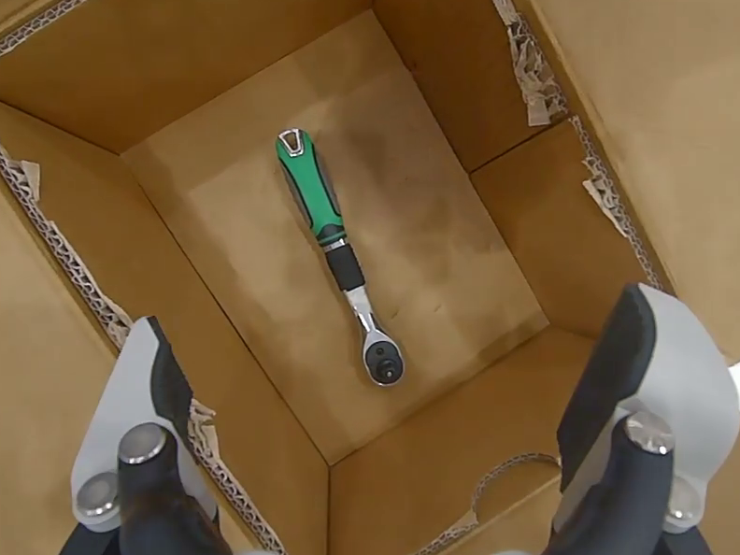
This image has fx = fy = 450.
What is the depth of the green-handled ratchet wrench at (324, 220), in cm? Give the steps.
Actual size ≈ 20.7 cm
Opposite edges: (286, 130), (394, 383)
Size in the image = sqrt((394 - 286)^2 + (383 - 130)^2) = 275 px
Depth = focal length * actual size / size in the image = 450 * 20.7 / 275 = 33.9 cm
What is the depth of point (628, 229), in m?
0.220
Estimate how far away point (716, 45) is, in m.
0.184
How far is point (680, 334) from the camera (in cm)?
8.7
